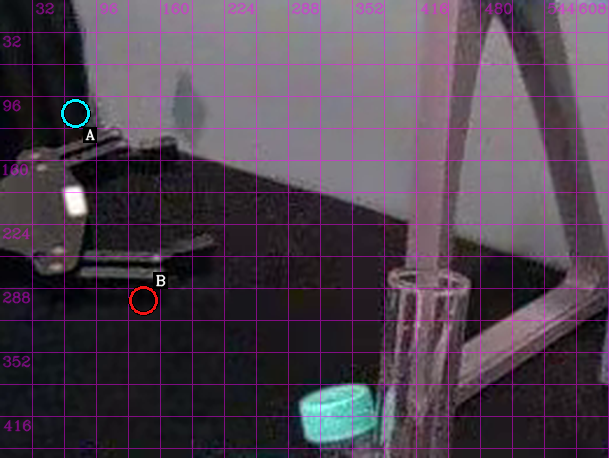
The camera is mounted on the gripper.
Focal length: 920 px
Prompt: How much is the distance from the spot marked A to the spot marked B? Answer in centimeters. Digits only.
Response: 69.1

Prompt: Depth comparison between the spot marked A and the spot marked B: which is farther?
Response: spot marked A

